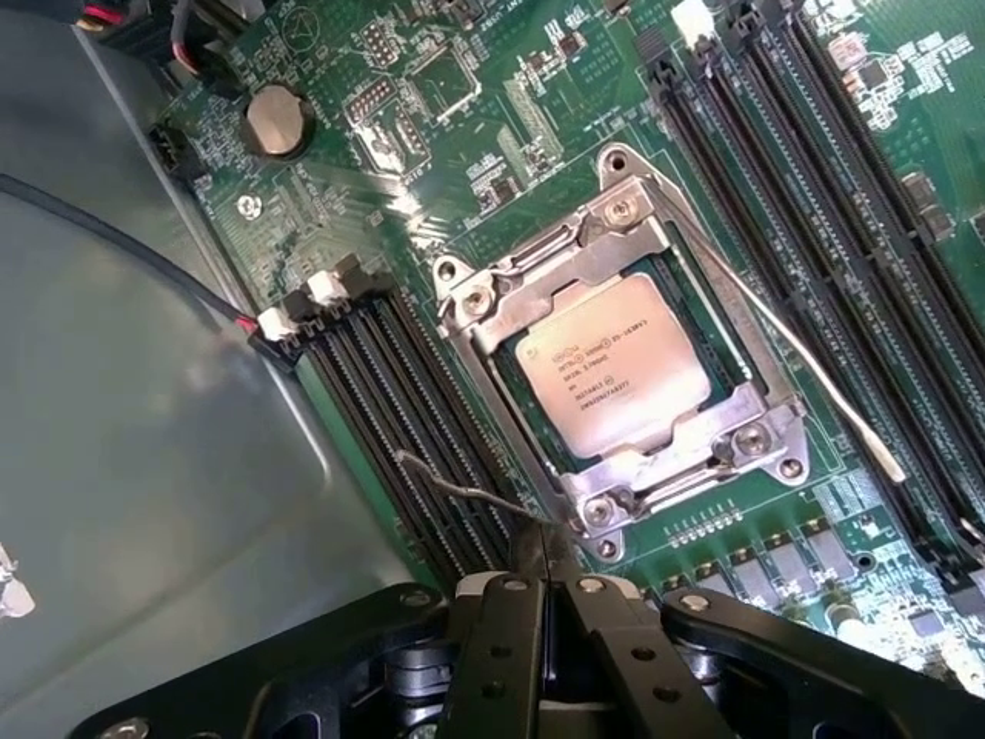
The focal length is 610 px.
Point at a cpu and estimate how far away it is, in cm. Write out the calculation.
Pixel: (613, 365)
Opposite edges: (544, 411), (678, 321)
Size in pixels = sqrt((678 - 544)**2 + (411 - 321)**2) = 161 px
Real size ~ 4.3 cm
Distance from the camera = focal length * real size / size in pixels = 610 * 4.3 / 161 = 16.3 cm
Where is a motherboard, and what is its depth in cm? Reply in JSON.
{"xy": [460, 140], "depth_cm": 17.2}
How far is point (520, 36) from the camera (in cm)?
16.3
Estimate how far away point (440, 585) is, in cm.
19.7
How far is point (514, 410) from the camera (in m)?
0.174
